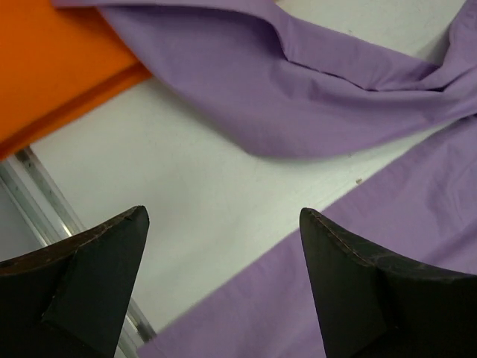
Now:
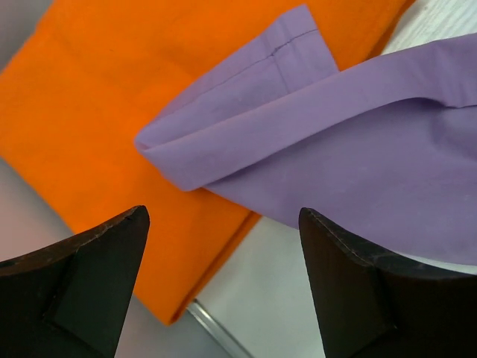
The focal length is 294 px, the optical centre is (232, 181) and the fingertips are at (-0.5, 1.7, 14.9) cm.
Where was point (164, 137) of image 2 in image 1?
out of view
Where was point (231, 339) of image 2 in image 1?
[53, 207]
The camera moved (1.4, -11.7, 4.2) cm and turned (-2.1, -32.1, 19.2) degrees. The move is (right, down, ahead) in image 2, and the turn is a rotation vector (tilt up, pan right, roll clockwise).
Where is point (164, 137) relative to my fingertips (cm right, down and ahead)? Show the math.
In image 1: out of view, so can't triangulate
Depth by eye: about 20.5 cm
Right of the camera = (x - centre x) * depth / focal length = (164 - 232) * 20.5 / 294 = -4.7 cm
Down from the camera = (y - centre y) * depth / focal length = (137 - 181) * 20.5 / 294 = -3.1 cm
Offset = (right, down, depth) - fingertips = (-4.7, -3.1, 20.5) - (-0.5, 1.7, 14.9) = (-4.2, -4.8, 5.6) cm
Would closing now pinch that exact spot? no
